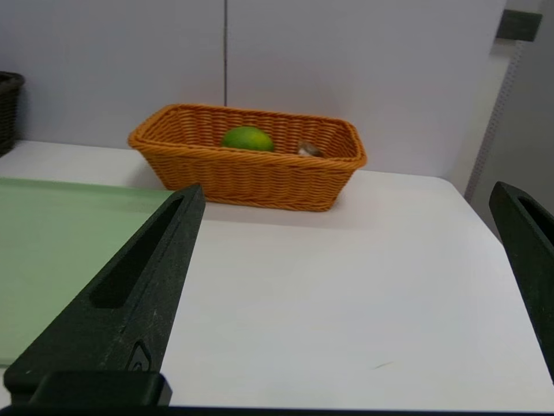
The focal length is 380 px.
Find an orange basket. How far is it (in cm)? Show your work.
Position in the image: (283, 179)
Opposite edges: (130, 145), (357, 168)
Size in the image = √((357 − 130)² + (168 − 145)²) = 228 px
Actual size ≈ 26.2 cm
Distance = focal length × actual size / size in the image = 380 × 26.2 / 228 = 43.7 cm
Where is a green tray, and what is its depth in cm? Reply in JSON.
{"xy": [34, 233], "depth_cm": 39.0}
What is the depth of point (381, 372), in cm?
29.3
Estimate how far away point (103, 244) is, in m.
0.39
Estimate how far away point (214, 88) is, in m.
0.58
